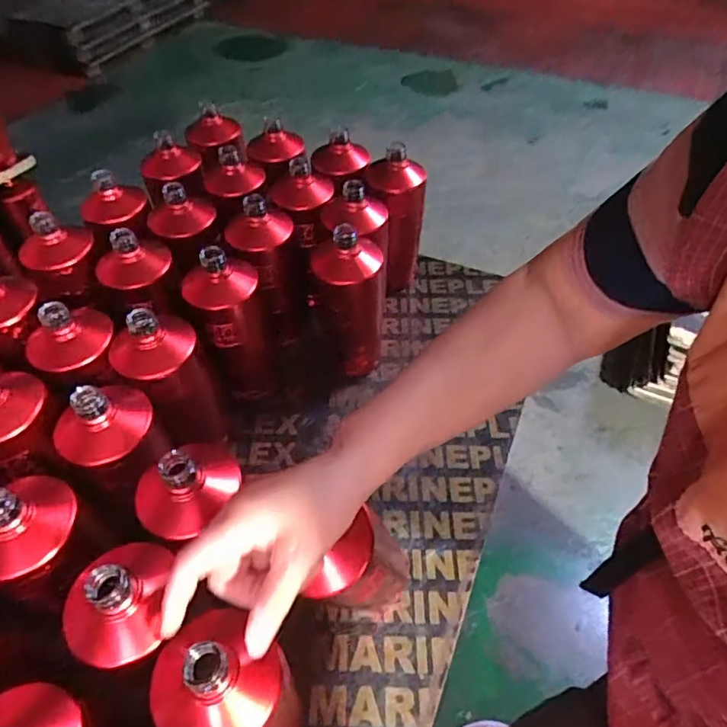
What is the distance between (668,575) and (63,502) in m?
0.494

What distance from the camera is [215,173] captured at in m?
0.695

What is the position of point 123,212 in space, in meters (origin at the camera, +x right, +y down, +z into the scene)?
(-0.295, -0.186, 0.665)

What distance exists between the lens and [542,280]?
38.0cm

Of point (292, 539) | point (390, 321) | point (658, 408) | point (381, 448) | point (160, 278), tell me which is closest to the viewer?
point (292, 539)

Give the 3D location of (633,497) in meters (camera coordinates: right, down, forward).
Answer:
(0.727, 0.360, 1.452)

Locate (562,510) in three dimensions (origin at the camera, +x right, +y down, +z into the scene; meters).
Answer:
(0.525, 0.390, 1.425)

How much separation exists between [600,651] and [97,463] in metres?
1.194

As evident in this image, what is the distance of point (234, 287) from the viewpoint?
56.1 cm

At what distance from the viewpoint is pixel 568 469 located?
149.3 centimetres

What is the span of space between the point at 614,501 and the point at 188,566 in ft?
4.549

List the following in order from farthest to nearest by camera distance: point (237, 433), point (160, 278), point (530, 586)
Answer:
point (530, 586) > point (237, 433) > point (160, 278)

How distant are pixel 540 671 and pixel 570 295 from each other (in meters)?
1.106

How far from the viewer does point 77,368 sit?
20.21 inches

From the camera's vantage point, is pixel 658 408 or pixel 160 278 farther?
pixel 658 408

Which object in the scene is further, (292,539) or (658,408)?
(658,408)

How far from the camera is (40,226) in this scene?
60.4 centimetres

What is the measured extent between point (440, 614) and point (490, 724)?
2.528 ft

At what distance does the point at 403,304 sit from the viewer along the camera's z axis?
80.5cm

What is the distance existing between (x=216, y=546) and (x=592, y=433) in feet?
4.766

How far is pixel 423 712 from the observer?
0.480 m

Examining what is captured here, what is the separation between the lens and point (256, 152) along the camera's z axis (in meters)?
0.742

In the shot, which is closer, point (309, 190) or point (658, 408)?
point (309, 190)
